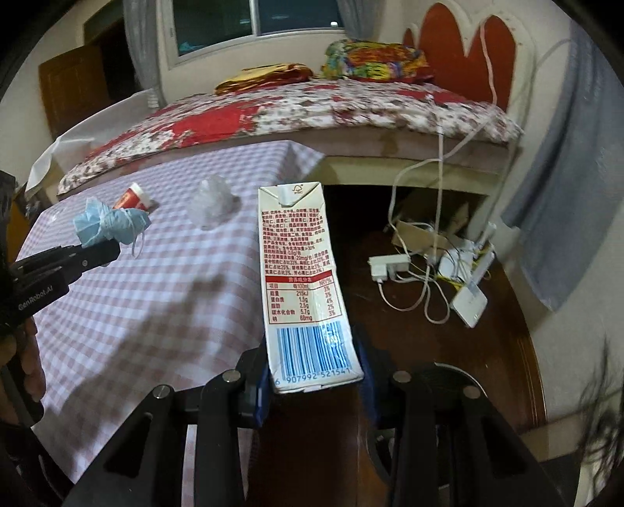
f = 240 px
[request] Which is nearer in depth, the surface at x=140, y=386 or the surface at x=204, y=92? Tell me briefly.
[reply] The surface at x=140, y=386 is closer.
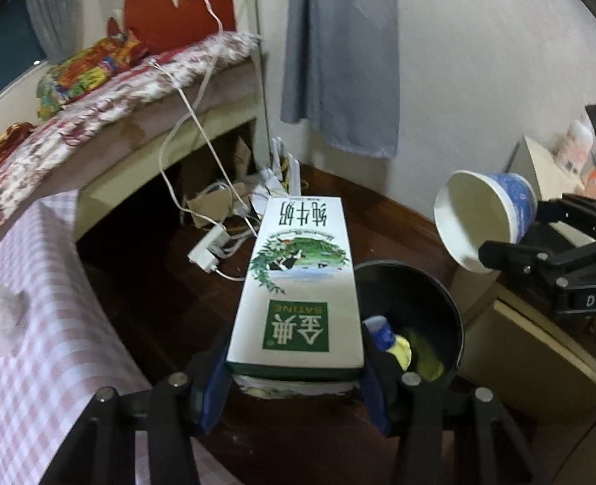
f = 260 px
[request] Which is nearer in depth, the surface at x=314, y=460 or the surface at x=370, y=167? Tell me briefly.
[reply] The surface at x=314, y=460 is closer.
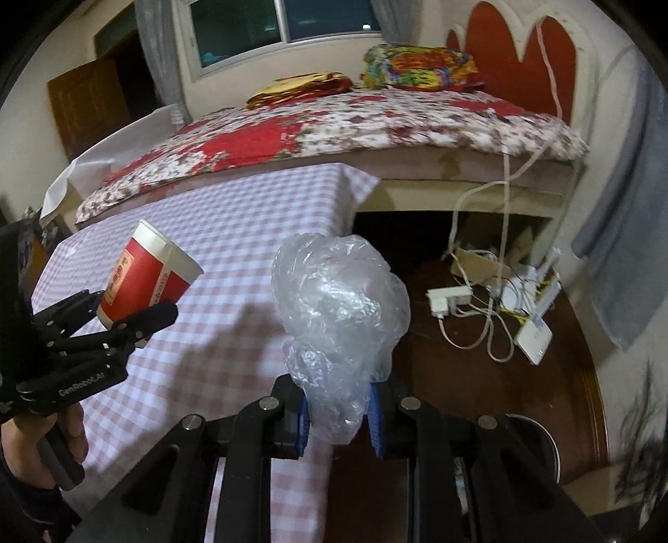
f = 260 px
[request] Which is nearer in depth, the surface at x=222, y=439 or the surface at x=309, y=473? Tell me briefly.
[reply] The surface at x=222, y=439 is closer.
